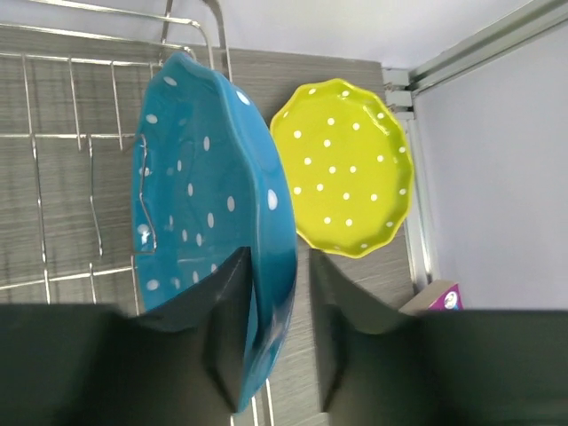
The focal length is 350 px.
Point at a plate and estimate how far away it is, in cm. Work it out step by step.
Pixel: (342, 145)
Endpoints: (324, 81), (369, 252)
Size in the image = sqrt((369 - 324)^2 + (252 - 81)^2) = 177 px
True size ≈ 19.2 cm
Depth = focal length * true size / size in the image = 350 * 19.2 / 177 = 38.0 cm
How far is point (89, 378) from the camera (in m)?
0.031
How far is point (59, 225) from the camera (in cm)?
27.9
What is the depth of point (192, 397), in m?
0.061
